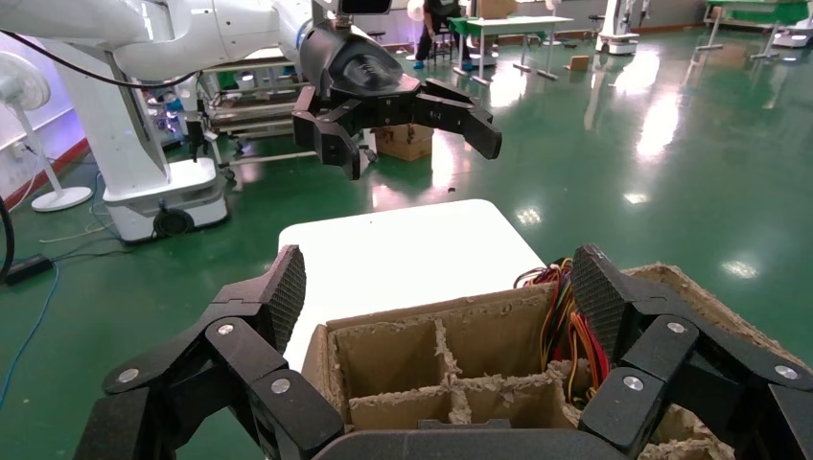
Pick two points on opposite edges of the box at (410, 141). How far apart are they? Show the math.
Real span ≈ 46.5 cm
Opposite edges: (376, 146), (432, 139)
Span in the image = √((432 - 376)² + (146 - 139)²) = 56 px
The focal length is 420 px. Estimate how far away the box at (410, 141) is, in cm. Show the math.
Distance from the camera = focal length · real span / span in the image = 420 · 46.5 / 56 = 348.8 cm
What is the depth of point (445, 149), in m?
3.44
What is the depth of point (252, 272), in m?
2.18
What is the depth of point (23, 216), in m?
2.78
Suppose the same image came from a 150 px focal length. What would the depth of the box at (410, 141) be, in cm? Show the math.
Distance from the camera = focal length · real span / span in the image = 150 · 46.5 / 56 = 124.6 cm
